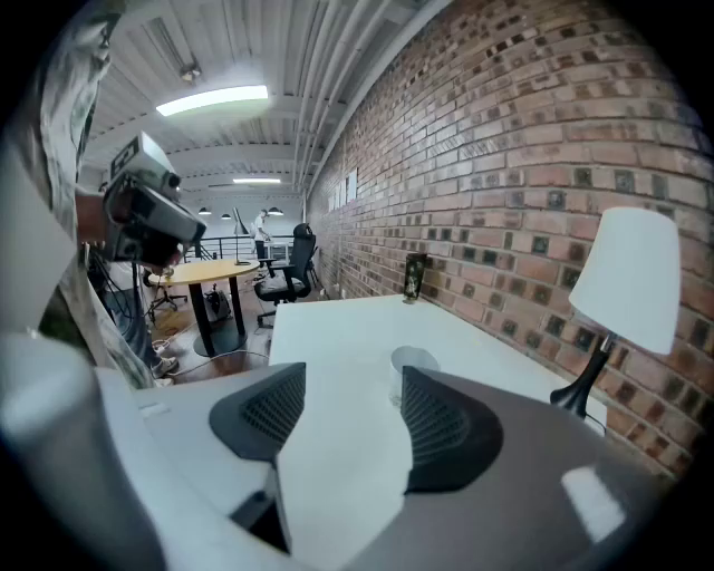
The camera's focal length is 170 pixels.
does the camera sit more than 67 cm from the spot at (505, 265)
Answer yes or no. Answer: No
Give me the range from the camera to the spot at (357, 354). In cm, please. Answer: 36.4 cm
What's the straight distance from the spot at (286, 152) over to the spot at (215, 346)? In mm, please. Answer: 3708 mm
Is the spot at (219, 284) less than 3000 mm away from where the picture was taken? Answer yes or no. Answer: Yes
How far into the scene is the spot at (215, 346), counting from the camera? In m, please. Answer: 1.297 m
